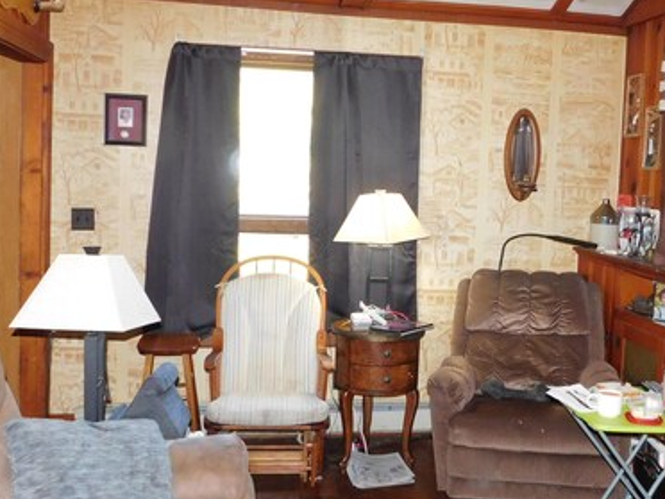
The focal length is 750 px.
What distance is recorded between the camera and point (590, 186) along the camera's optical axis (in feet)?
15.3

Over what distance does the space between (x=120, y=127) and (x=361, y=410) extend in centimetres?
214

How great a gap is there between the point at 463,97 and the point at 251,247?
1.58 metres

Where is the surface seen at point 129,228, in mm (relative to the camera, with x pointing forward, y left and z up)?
(4432, 1157, 126)

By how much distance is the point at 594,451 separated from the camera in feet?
10.8

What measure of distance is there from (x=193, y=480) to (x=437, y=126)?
8.97 ft

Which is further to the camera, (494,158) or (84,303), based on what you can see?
(494,158)

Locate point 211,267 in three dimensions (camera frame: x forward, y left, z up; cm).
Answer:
(439, 68, -10)

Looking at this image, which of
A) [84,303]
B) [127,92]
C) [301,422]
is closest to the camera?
[84,303]

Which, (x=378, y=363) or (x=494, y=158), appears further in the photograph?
(x=494, y=158)

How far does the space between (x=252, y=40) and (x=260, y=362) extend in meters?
1.85

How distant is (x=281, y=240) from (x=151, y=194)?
801mm

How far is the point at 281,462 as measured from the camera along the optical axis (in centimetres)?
377

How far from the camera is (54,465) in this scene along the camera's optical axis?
2.19 metres

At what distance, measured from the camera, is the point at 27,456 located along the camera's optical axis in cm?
220

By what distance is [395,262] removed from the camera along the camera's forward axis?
14.6 ft

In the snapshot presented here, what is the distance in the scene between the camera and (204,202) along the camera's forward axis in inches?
172

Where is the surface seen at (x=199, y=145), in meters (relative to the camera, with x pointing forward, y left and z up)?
(4.34, 0.75, 0.59)

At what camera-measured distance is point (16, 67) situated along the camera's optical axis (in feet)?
13.5

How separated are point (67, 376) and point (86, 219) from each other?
916 mm

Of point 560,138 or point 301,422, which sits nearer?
point 301,422

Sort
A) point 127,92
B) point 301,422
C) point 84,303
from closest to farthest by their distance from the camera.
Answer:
point 84,303 → point 301,422 → point 127,92

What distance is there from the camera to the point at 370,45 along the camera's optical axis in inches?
175
